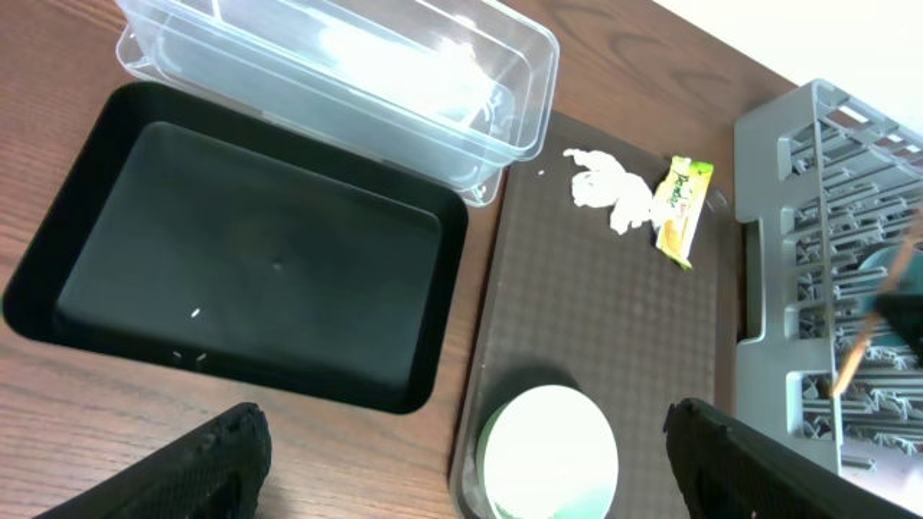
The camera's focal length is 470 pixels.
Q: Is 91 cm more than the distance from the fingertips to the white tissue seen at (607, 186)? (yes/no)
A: Yes.
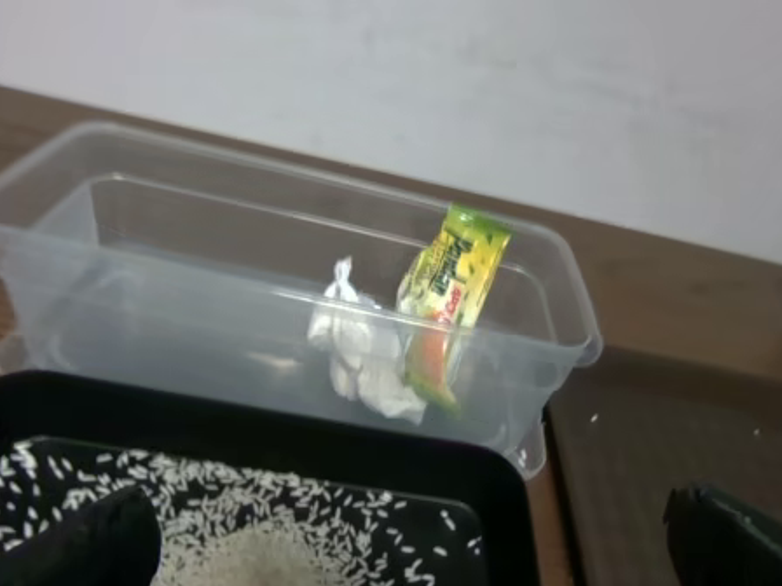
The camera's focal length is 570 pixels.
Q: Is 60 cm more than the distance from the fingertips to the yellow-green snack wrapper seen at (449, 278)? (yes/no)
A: Yes.
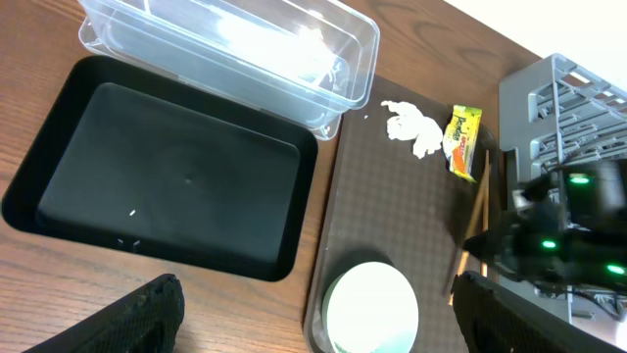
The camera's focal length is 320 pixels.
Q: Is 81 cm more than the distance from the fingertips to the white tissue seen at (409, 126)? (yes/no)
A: Yes.
